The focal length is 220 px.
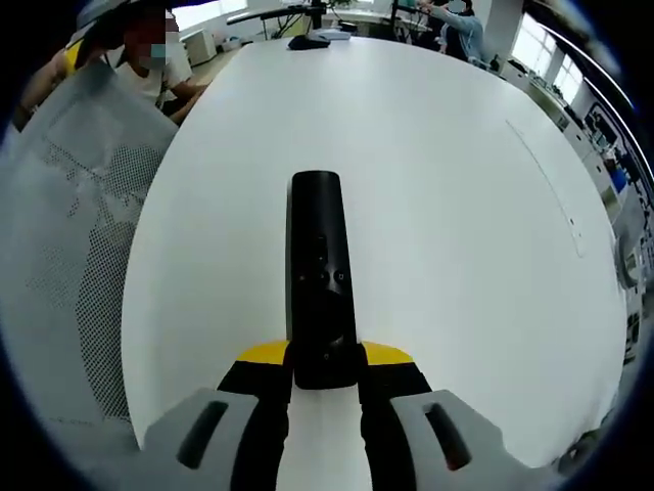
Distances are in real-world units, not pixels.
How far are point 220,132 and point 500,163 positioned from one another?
36.0 cm

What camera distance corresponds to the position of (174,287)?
0.464 feet

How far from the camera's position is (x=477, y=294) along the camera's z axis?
13.7cm

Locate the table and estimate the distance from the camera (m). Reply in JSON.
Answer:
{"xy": [460, 205], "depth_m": 0.169}

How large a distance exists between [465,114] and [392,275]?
1.000 feet

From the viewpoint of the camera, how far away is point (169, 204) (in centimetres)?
17.4

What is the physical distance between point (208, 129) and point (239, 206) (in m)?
0.15

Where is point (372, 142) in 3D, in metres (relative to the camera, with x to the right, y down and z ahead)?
(0.047, -0.106, 0.199)

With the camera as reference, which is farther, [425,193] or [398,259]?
[425,193]

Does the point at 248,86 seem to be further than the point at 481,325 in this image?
Yes

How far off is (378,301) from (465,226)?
0.345 feet

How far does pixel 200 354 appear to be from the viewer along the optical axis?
0.12 metres

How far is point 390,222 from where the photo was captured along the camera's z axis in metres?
0.16

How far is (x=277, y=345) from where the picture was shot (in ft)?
0.33

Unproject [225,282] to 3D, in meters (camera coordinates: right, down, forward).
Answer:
(-0.074, 0.027, 0.144)

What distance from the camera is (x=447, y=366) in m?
0.12

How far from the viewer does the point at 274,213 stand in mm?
166

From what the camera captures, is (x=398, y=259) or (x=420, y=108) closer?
(x=398, y=259)
